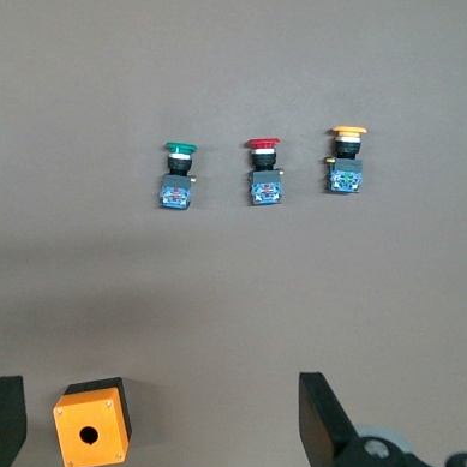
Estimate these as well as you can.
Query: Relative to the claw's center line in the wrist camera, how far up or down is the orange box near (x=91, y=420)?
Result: 8.7 inches down
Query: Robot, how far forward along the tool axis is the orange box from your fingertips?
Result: 13.7 inches
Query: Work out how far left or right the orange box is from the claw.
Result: 4.0 inches left
